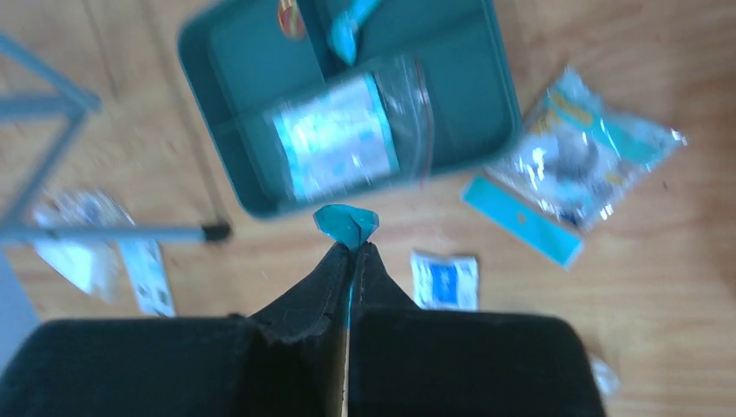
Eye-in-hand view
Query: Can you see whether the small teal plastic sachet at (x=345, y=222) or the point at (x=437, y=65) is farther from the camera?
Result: The point at (x=437, y=65).
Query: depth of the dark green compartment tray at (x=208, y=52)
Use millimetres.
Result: 291 millimetres.
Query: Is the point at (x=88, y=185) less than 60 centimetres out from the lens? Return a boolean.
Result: True
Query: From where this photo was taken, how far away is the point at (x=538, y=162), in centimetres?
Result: 22.0 centimetres.
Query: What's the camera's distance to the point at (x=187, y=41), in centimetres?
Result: 27.4 centimetres.
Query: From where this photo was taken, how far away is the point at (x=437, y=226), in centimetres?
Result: 27.2 centimetres.
